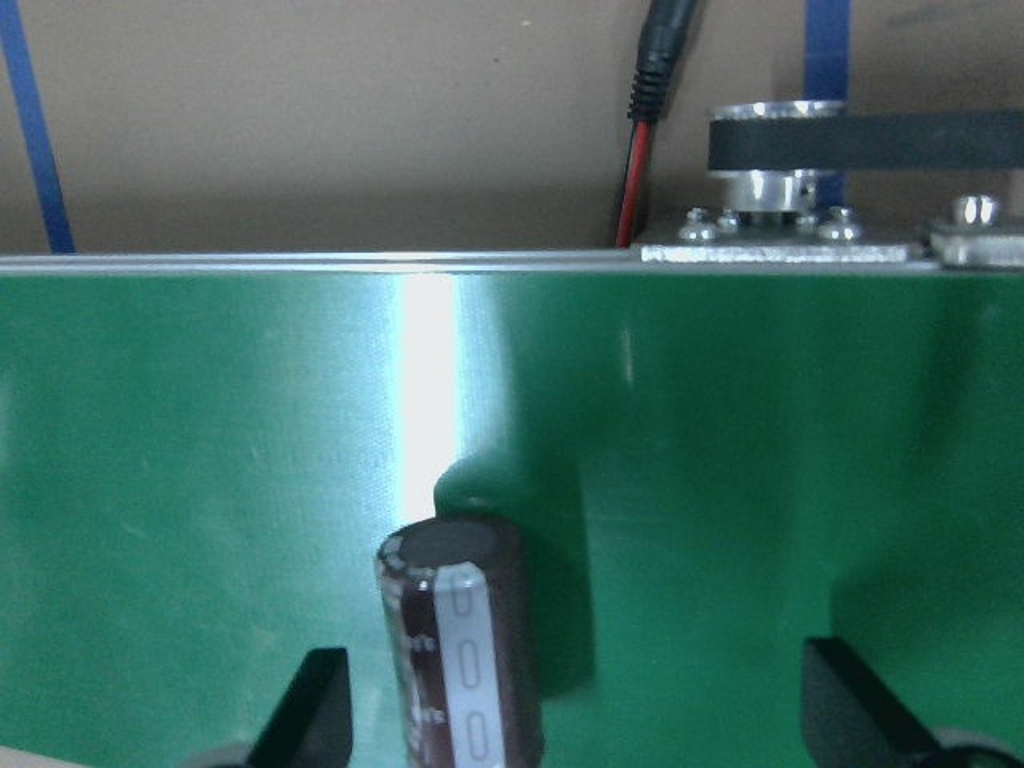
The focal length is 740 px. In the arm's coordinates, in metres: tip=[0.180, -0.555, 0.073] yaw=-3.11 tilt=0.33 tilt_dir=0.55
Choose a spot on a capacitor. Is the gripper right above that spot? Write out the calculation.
Capacitor: pixel (450, 572)
Going straight down, the gripper lands at: (578, 637)
Gap right in the picture ≈ -0.020 m
Gap up in the picture ≈ 0.027 m
Picture right, in the arm's axes = (cos(yaw), sin(yaw)) = (cos(-3.11), sin(-3.11)) = (-1.000, -0.032)
Picture up, in the arm's axes = (-sin(yaw), cos(yaw)) = (0.032, -1.000)
Move = gap right × picture right + gap up × picture up = -0.020 × (-1.000, -0.032) + 0.027 × (0.032, -1.000) = (0.021, -0.026) m
Target = tip + move = (0.180, -0.555) + (0.021, -0.026) = (0.201, -0.581) m
Distance to move = √(0.021² + (-0.026)²) = 0.033 m
Lined up (within 0.02 m)? 0.033 ≥ 0.02, so no
